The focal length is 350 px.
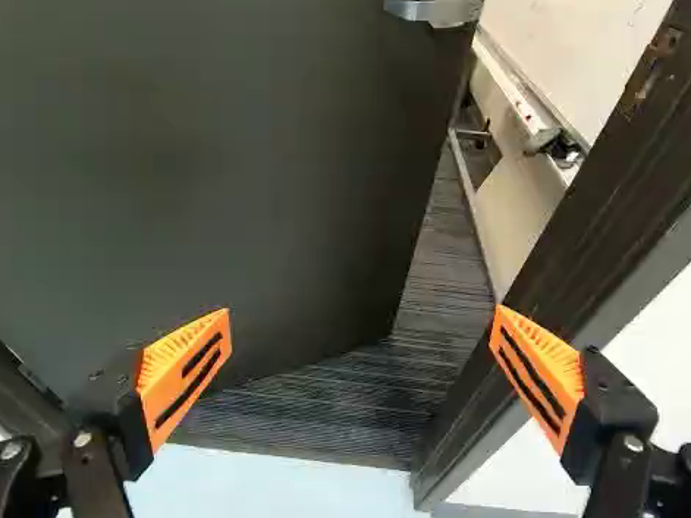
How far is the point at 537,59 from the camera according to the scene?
1.12 metres

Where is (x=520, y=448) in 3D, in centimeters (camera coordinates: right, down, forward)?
(31.2, 33.8, 63.8)

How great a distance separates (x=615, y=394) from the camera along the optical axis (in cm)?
11.6

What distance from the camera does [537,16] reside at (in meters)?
1.13

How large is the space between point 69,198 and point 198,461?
0.73 metres

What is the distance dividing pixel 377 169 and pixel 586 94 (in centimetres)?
60.4

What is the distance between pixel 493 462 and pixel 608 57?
926mm

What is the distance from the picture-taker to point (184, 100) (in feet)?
1.63

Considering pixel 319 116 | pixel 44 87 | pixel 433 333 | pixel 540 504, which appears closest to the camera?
pixel 44 87

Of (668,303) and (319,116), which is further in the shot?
(319,116)

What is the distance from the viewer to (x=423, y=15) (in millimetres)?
478

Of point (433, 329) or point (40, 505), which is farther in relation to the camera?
point (433, 329)

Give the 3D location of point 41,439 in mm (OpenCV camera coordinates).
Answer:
(-710, 420, 840)

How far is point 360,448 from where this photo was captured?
3.248ft

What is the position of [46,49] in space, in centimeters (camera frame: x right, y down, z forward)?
(-36.1, -25.3, 40.3)

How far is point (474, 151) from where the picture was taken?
80.34 inches

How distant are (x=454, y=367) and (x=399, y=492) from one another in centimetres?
42.0

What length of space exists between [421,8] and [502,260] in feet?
3.62

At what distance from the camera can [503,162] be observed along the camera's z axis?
1573 mm

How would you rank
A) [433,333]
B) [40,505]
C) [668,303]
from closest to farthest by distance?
[40,505], [668,303], [433,333]

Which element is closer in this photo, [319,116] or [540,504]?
[319,116]

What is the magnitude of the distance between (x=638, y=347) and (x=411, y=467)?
73.2 centimetres

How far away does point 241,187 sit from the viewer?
628 mm
